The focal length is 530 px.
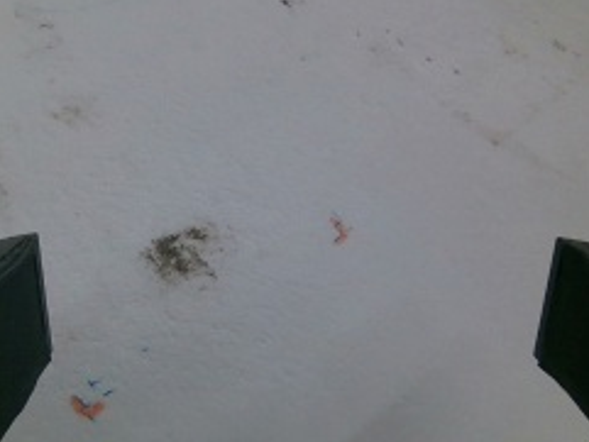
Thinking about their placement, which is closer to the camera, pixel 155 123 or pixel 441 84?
pixel 155 123

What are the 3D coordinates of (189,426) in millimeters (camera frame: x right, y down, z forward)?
(-28, 55, 138)

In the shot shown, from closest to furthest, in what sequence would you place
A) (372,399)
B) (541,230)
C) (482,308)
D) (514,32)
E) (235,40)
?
(372,399)
(482,308)
(541,230)
(235,40)
(514,32)

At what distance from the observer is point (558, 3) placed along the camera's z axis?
1.068ft

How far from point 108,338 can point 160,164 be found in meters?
0.07

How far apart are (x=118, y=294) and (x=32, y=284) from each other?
2.79 inches

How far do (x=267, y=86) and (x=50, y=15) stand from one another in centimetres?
10.1

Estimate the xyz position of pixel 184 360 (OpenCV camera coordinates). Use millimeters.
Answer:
(-31, 40, 148)

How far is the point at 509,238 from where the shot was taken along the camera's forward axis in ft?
0.67

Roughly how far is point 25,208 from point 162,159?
50 mm

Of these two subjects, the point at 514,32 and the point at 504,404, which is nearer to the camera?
the point at 504,404

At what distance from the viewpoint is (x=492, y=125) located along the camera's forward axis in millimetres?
243

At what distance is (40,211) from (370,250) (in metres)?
0.11

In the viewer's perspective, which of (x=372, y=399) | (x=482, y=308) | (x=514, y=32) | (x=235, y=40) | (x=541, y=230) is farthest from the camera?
(x=514, y=32)

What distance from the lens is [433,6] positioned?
294mm

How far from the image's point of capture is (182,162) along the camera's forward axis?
0.19m

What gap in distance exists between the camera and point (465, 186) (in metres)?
0.22

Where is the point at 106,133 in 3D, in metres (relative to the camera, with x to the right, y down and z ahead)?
(-0.070, -0.033, 0.191)

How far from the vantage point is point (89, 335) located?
145 millimetres

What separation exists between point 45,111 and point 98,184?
0.04m

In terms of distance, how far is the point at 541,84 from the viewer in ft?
0.89

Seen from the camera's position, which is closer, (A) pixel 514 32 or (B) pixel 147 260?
(B) pixel 147 260

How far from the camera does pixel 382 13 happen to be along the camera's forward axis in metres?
0.28
